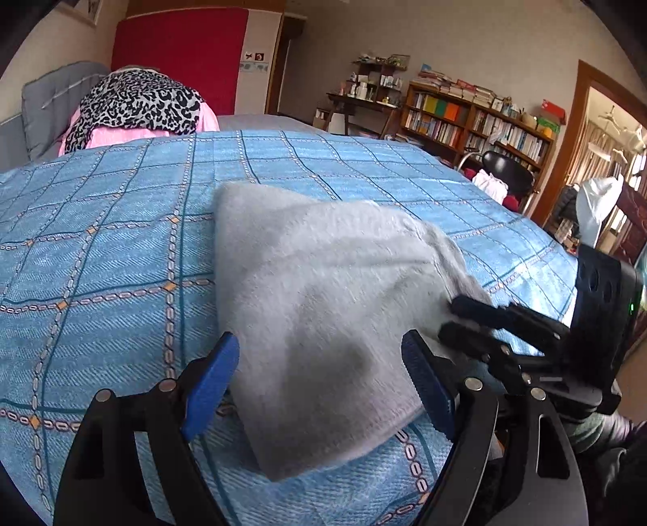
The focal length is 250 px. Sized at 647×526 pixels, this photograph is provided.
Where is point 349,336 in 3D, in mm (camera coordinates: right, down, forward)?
(17, 40, 142)

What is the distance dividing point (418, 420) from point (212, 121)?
119.2cm

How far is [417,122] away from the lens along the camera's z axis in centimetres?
226.4

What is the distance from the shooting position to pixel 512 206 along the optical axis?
1.18 metres

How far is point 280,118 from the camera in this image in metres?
2.29

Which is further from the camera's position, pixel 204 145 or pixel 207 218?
pixel 204 145

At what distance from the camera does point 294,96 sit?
13.773 feet

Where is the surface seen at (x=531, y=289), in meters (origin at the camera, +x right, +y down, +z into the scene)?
(0.352, 0.037, 0.304)

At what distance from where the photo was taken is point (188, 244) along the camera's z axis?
259 mm

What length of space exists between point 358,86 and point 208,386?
354.6 cm

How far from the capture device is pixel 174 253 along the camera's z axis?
241mm

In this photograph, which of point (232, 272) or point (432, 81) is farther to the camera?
point (432, 81)

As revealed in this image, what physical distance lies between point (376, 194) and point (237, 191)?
31.5 cm

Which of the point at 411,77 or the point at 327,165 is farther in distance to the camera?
the point at 411,77

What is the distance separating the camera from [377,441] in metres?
0.10

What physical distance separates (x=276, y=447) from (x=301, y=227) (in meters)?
0.16

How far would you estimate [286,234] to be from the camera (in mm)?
193

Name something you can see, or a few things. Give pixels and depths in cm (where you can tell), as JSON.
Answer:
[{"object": "blue checked bedspread", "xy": [101, 243]}, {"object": "grey fleece pants", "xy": [324, 308], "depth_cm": 15.6}, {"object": "black chair", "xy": [508, 170], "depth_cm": 131.4}]
